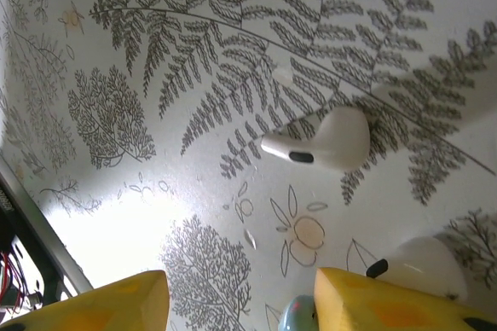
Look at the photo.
Prompt: Does the white earbud at pixel <325, 140> need to move down or up in the image so that it reaches the loose blue earbud at pixel <297, 327>?
1) up
2) down
Response: 2

Prompt: Is the white earbud at pixel <325, 140> to the right or left of the gripper in the image?
1) left
2) right
Response: 2

Prompt: Would the gripper be moving toward the loose blue earbud at pixel <297, 327> if it shifted to the right?
1) No
2) Yes
Response: 2

